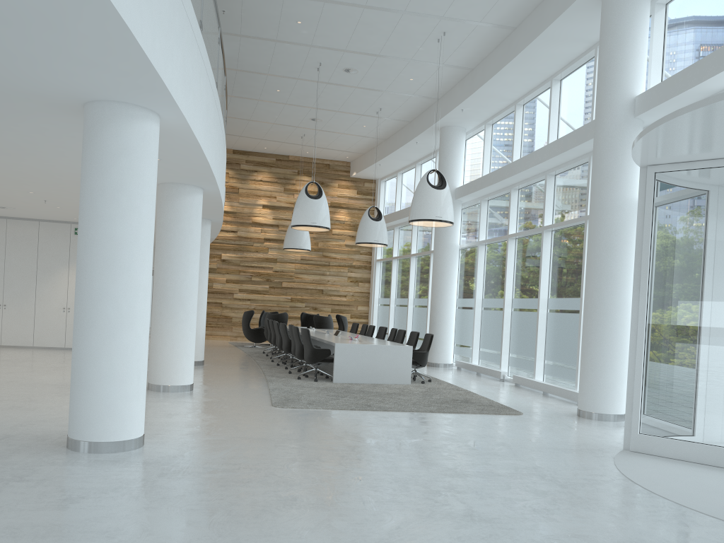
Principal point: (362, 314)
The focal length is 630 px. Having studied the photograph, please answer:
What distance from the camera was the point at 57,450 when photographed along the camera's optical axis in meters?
5.57

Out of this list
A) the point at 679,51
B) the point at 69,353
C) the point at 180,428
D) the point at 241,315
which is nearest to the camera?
the point at 180,428

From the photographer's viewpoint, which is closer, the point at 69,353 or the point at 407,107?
the point at 69,353

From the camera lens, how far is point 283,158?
880 inches

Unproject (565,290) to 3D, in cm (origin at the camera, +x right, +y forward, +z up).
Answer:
(378, 1167, 46)

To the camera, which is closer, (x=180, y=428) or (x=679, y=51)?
(x=180, y=428)

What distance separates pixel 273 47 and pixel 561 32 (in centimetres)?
582

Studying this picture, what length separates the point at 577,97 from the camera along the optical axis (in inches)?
456

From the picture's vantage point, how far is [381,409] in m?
8.70

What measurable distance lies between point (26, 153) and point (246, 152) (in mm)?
14715

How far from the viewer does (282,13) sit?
11441 mm

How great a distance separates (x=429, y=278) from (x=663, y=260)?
38.7ft

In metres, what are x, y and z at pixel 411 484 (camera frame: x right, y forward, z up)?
(0.40, 5.09, -1.38)

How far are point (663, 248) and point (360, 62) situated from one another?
29.3 feet

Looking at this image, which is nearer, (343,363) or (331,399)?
(331,399)

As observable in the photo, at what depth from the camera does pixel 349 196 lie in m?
22.9

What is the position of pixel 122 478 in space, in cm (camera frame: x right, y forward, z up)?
(-184, 482, -126)

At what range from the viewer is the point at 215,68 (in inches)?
334

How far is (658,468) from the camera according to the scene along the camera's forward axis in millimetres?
6120

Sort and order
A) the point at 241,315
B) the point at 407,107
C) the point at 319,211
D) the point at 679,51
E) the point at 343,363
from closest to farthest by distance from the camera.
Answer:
1. the point at 679,51
2. the point at 343,363
3. the point at 319,211
4. the point at 407,107
5. the point at 241,315

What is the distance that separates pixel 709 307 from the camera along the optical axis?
6433 mm

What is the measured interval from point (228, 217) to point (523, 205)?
11763 millimetres

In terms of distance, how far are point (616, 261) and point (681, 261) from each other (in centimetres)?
223
